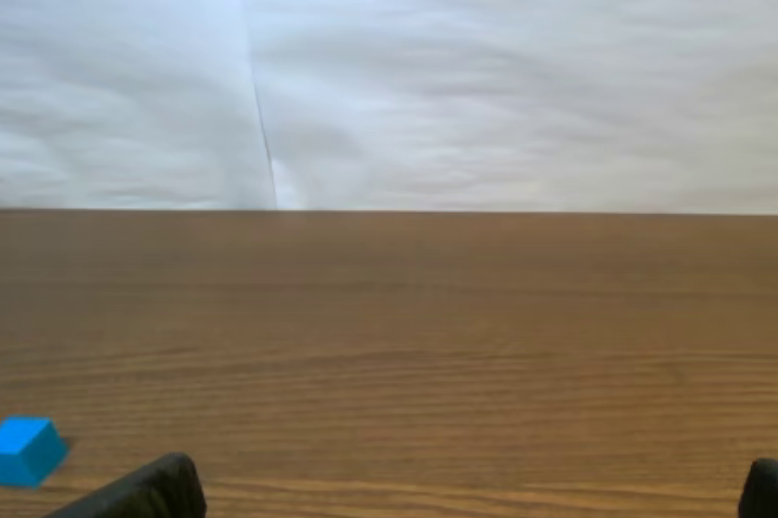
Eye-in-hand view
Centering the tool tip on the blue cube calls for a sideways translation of 24.6cm to the left.
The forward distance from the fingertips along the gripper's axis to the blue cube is 15.1cm.
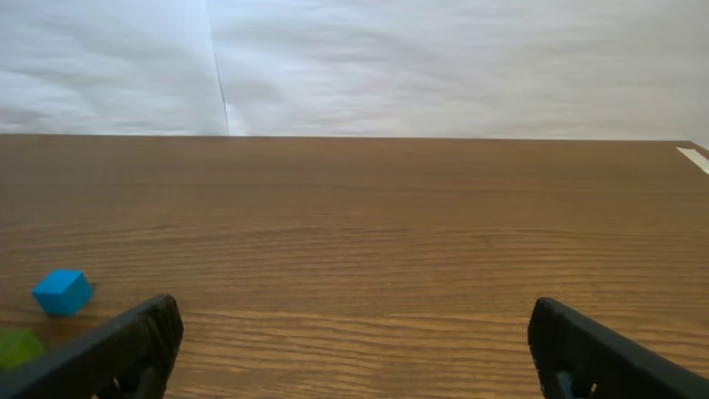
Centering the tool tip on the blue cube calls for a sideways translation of 24.6cm to the left.
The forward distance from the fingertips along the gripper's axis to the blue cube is 15.1cm.
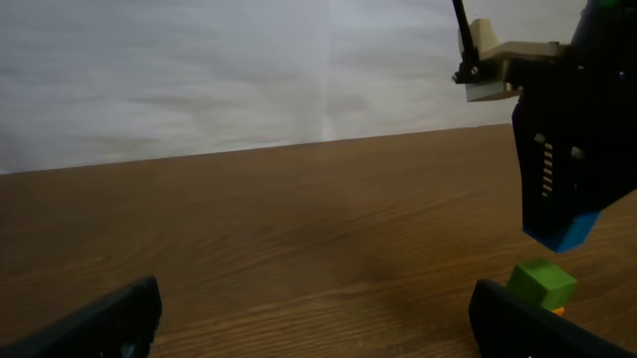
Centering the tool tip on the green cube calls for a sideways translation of 14.3cm to the right.
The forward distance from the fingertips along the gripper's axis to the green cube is 9.3cm.
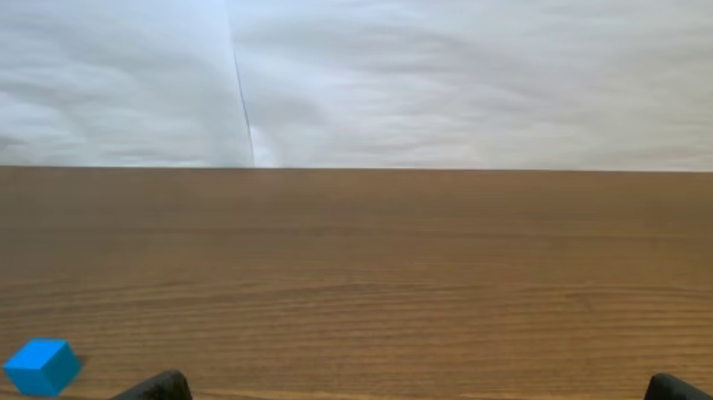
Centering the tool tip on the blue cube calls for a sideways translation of 24.5cm to the left.
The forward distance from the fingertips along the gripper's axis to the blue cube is 15.0cm.
